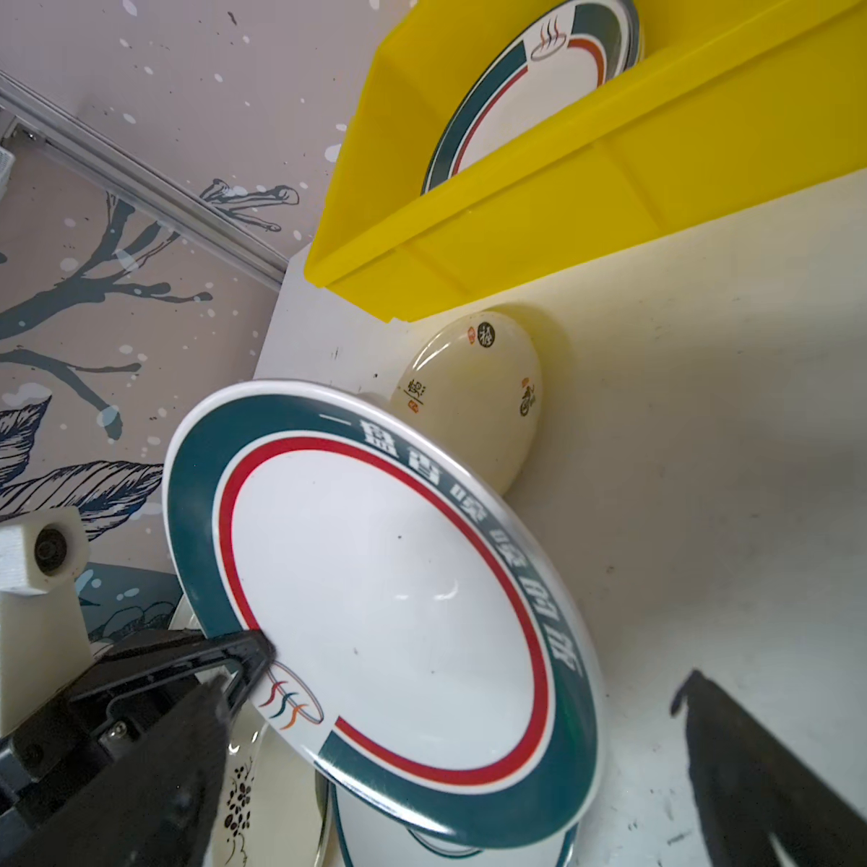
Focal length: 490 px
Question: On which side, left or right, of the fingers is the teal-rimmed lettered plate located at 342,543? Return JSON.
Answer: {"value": "left"}

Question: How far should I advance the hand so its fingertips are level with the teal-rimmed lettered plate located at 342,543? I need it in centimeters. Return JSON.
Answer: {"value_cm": 7.6}

